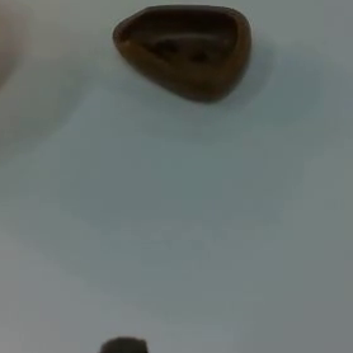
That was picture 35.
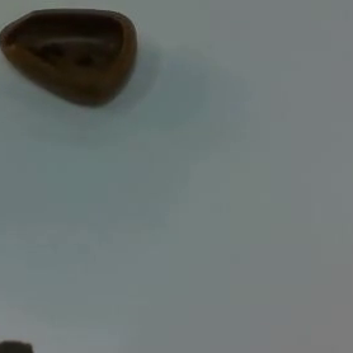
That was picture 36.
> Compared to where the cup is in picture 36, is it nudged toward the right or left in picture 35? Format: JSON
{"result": "right"}
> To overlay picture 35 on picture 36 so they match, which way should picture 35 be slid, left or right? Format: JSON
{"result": "left"}
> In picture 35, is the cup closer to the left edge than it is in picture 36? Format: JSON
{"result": "no"}
